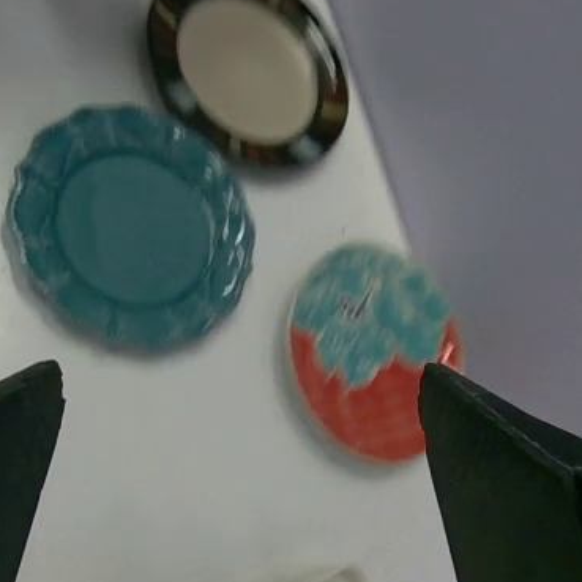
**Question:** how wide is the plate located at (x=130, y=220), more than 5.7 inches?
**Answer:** Yes

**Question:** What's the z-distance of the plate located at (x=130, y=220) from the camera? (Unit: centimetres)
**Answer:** 51.2

